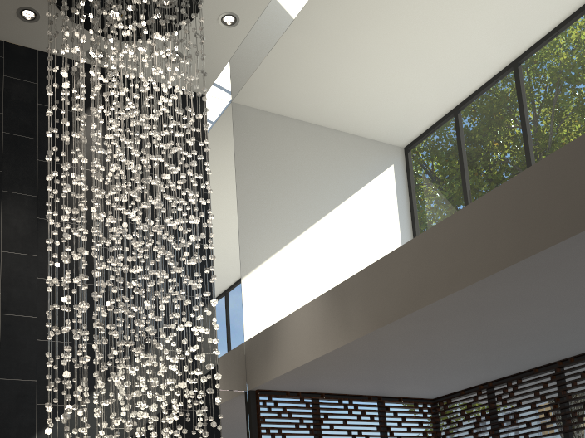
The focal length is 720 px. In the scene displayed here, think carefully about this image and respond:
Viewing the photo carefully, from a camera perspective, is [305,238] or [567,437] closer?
[567,437]

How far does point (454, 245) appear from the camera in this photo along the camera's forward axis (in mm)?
4605

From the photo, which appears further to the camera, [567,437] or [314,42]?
[314,42]

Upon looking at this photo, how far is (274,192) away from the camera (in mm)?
7931

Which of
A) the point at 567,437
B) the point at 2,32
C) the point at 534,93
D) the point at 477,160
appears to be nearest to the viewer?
the point at 567,437

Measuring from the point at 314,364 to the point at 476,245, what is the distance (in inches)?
81.6

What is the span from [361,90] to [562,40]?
6.46ft

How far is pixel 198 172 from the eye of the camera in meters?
7.54

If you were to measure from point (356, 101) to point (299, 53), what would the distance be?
1.03 m

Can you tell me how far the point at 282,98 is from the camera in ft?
26.7

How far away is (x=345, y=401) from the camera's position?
7224 mm

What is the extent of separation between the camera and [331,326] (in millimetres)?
5668

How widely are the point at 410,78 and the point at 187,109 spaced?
2.94 meters

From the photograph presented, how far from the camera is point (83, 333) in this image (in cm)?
472

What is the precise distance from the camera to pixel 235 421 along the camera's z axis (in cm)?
658

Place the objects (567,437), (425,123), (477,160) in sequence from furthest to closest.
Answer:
(425,123) > (477,160) > (567,437)

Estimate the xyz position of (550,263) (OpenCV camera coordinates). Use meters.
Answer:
(1.47, 0.25, 4.16)

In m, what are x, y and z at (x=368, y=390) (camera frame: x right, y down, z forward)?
(0.78, 1.70, 7.10)

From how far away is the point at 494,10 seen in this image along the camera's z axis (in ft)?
23.6

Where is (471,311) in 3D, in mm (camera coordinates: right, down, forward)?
(1220, 619, 4894)

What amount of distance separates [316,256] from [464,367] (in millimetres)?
2155

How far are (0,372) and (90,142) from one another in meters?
2.38
